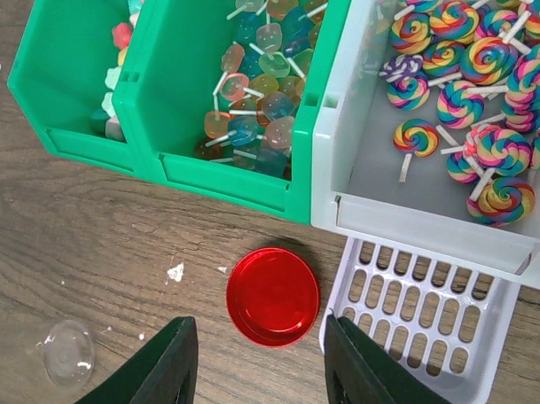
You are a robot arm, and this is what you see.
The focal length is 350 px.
**depth of the small white scrap at pixel (176, 272)
I need it in cm.**
27.3

**Determine if the small white scrap at pixel (176, 272) is positioned left of the end effector.**
Yep.

